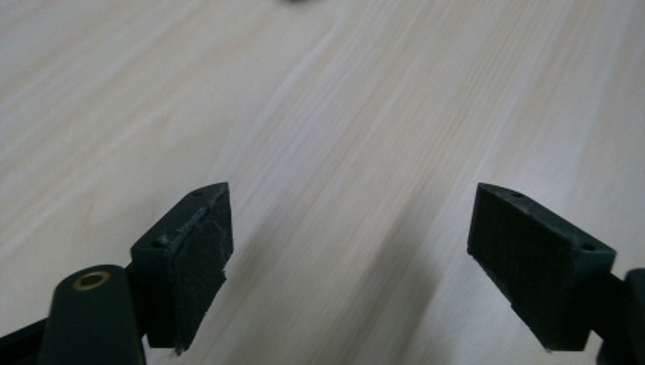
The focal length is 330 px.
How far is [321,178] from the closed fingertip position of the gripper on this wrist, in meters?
0.020

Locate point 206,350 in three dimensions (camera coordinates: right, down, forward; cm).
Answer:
(-3.8, 5.4, 10.6)

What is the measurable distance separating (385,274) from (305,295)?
0.096 ft

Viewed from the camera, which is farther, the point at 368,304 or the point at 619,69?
the point at 619,69

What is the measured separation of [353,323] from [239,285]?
0.134ft

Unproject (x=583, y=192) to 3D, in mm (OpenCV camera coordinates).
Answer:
(105, 4, 132)

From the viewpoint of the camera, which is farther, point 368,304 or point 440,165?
point 440,165

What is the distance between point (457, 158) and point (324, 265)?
69 mm

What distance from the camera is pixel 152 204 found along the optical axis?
12.2 cm

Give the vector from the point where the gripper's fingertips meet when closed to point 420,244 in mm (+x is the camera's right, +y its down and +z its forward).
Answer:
(26, 15, 8)

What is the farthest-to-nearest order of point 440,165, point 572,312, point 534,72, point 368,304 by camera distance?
point 534,72 → point 440,165 → point 368,304 → point 572,312

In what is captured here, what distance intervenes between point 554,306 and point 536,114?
0.105 metres

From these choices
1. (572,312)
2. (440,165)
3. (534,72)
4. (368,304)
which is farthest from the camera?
(534,72)

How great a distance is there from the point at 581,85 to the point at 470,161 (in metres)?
0.072

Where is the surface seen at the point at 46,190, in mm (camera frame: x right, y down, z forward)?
(-102, 3, 121)

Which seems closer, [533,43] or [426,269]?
[426,269]

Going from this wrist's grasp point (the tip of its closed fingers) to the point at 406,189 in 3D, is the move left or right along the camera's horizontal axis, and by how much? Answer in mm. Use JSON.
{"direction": "right", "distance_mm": 23}

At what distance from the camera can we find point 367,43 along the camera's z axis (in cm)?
15.4

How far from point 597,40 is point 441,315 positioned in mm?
159

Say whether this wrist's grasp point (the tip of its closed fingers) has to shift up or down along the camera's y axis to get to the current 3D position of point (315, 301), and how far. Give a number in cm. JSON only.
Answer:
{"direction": "down", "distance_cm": 3.3}

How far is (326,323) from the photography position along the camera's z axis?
0.362 feet

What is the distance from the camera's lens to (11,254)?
113 millimetres

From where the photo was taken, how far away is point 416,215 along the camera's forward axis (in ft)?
0.411

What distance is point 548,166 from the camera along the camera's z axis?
0.136 metres

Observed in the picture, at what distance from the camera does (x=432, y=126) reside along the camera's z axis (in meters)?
0.140

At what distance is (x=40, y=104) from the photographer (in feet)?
0.440

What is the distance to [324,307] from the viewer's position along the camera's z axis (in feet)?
0.367
